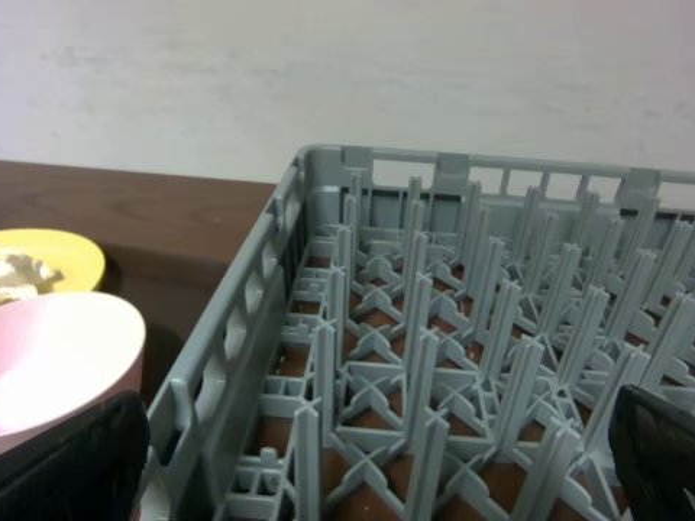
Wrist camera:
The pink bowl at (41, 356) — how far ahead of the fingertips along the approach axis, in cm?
17.6

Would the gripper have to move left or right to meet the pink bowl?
left

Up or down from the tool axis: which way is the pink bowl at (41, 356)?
down

